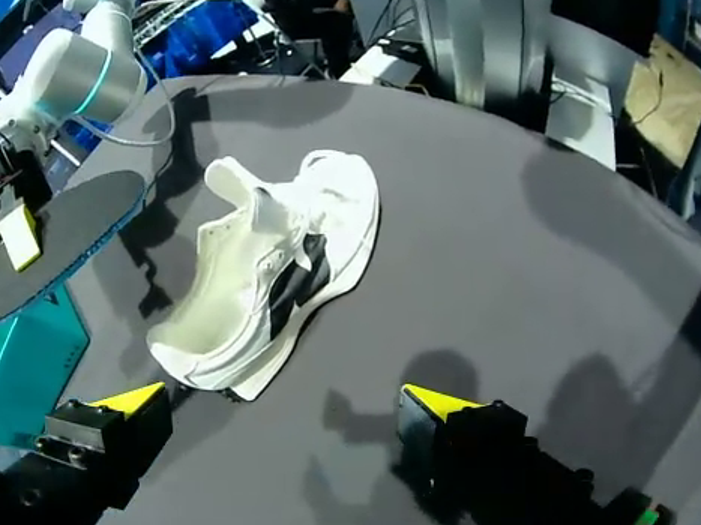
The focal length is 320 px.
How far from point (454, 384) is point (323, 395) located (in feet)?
0.402

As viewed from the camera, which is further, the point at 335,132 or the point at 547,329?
the point at 335,132

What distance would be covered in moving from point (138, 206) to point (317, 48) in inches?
64.08

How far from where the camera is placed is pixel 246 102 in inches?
21.25

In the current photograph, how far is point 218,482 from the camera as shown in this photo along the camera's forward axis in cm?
25.2

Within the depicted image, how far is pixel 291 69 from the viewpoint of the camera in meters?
2.007

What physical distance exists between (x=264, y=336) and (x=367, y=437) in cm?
13.1

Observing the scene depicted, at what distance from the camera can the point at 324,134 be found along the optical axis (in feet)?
1.449

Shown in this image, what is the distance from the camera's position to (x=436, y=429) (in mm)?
79

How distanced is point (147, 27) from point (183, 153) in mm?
2355

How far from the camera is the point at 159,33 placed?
5.414ft

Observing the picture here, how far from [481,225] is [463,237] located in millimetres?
27

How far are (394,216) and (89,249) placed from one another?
0.973ft

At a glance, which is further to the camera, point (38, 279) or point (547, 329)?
point (547, 329)

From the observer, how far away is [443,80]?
0.723 metres

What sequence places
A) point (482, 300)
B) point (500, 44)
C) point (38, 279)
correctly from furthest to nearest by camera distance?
point (500, 44) > point (482, 300) > point (38, 279)

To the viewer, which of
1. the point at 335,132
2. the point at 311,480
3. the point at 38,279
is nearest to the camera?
the point at 38,279

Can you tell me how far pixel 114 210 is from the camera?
14.9 cm

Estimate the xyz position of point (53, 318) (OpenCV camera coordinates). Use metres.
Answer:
(-0.440, 0.081, 0.315)

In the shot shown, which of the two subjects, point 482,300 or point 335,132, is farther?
point 335,132

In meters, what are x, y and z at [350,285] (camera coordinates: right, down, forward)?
(0.000, 0.023, 0.317)

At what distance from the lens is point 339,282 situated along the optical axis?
31.0 cm

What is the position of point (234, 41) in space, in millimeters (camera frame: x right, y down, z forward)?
(-979, -2111, 2314)
